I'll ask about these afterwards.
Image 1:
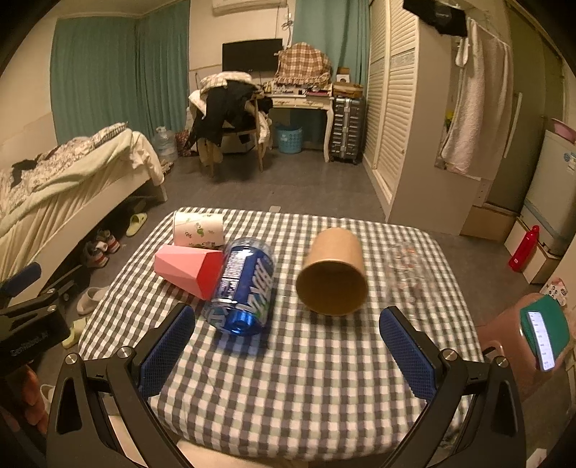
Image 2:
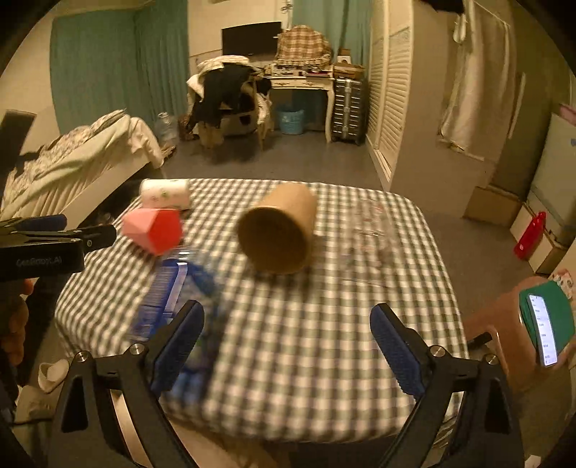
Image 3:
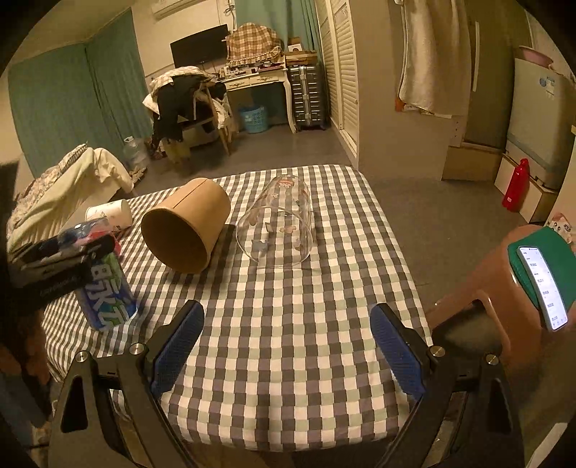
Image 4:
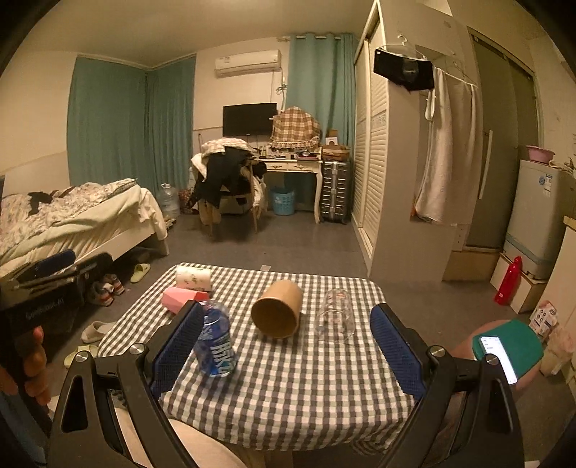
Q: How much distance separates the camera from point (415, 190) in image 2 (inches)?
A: 46.2 inches
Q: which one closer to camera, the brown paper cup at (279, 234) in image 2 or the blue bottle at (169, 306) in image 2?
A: the blue bottle
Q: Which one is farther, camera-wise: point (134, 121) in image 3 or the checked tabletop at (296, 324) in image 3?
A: point (134, 121) in image 3
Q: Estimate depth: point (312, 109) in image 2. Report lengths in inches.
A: 88.2 inches
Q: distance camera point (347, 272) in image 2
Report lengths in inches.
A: 10.4 inches
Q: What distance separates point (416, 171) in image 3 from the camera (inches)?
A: 46.5 inches
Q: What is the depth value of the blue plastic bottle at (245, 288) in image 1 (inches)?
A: 8.8 inches
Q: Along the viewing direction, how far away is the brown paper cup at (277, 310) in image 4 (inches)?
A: 17.3 inches
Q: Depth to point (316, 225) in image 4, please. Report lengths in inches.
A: 97.4 inches
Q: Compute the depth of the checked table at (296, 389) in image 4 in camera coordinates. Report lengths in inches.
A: 11.2 inches
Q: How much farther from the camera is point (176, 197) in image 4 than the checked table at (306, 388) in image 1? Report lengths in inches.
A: 98.0 inches
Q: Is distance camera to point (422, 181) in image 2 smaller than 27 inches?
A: no
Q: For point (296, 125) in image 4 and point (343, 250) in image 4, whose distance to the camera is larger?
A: point (296, 125) in image 4
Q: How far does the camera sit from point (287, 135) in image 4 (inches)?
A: 96.7 inches
